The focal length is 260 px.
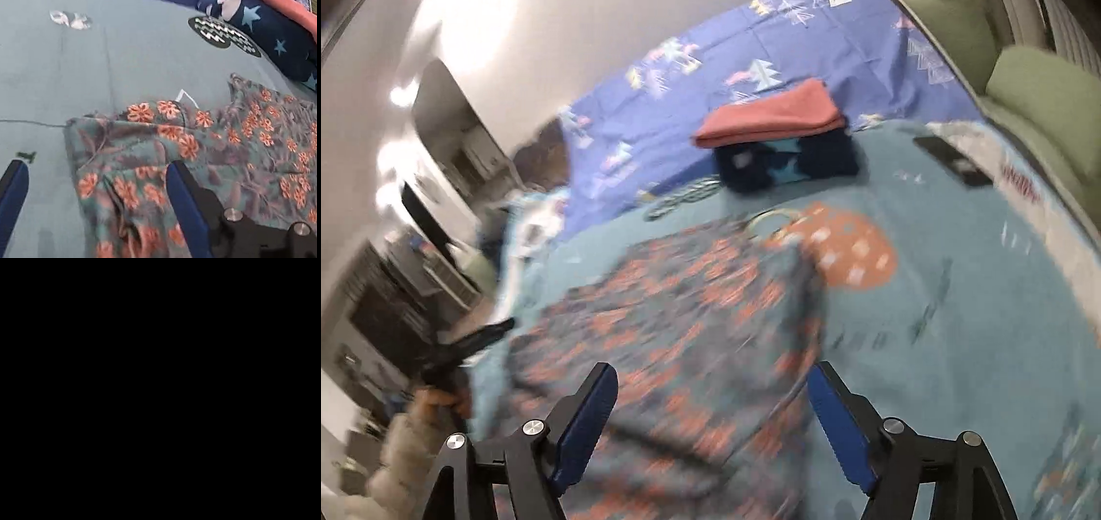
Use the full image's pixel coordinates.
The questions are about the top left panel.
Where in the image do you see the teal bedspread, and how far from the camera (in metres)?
[32,71], 0.189 metres

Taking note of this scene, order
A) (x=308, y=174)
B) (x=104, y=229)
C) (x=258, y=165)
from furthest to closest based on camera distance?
(x=308, y=174), (x=258, y=165), (x=104, y=229)

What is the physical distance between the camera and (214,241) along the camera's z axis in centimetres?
7.5

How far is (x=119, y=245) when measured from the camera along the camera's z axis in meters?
0.129

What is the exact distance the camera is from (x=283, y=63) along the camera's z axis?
1.267 ft

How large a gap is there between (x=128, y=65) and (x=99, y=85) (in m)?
0.042

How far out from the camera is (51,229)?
12.7cm

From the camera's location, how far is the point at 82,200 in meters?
0.142

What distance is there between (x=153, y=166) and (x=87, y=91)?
0.080m

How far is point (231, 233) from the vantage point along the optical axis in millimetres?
76

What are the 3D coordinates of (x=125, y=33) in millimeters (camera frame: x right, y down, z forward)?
(-34, -104, 266)

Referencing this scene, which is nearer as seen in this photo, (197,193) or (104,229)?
(197,193)

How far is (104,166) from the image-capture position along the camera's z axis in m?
0.161

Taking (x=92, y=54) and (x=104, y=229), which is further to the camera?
(x=92, y=54)

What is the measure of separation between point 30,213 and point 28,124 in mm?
64

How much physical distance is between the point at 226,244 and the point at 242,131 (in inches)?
7.03

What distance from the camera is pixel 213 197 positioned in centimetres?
9.4

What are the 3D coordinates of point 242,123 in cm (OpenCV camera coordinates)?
(8.4, -0.3, 24.5)
